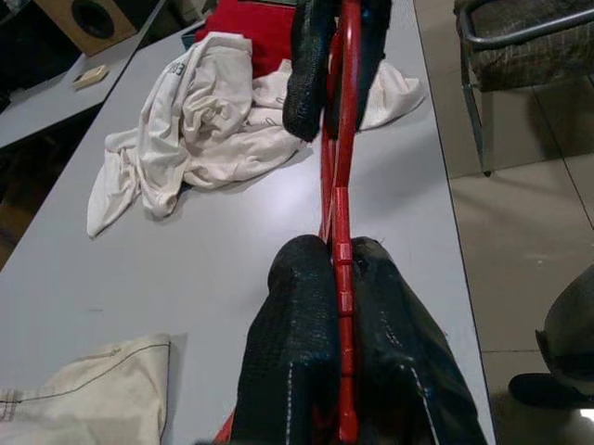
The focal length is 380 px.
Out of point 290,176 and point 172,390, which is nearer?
point 172,390

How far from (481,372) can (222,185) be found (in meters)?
0.36

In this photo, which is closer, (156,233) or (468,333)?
(468,333)

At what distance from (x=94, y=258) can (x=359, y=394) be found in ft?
1.82

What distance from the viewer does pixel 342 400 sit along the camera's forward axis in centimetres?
6.5

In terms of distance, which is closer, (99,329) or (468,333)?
(468,333)

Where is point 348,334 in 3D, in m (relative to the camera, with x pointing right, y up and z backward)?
(0.009, -0.020, -0.068)

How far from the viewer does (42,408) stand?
385 mm

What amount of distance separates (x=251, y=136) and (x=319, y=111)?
14.52 inches

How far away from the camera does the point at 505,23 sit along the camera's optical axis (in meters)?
0.85

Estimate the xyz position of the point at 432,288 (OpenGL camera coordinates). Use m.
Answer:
(0.110, -0.052, -0.309)

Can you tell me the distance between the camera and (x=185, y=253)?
0.46 m

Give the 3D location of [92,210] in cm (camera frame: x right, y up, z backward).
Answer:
(-32.7, 2.3, -59.5)

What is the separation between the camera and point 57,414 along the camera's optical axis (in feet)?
1.26

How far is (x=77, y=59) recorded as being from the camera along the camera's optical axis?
3.689 ft

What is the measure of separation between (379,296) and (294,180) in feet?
1.28

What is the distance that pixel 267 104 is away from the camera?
0.51 meters

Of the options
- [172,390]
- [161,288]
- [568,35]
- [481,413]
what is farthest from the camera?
[568,35]

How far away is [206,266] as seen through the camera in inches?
16.86

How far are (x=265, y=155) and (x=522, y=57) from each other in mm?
684

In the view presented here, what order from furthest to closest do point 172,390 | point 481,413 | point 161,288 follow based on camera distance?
point 161,288 > point 172,390 > point 481,413

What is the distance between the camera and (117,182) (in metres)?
0.60

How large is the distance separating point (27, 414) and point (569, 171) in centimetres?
125.2
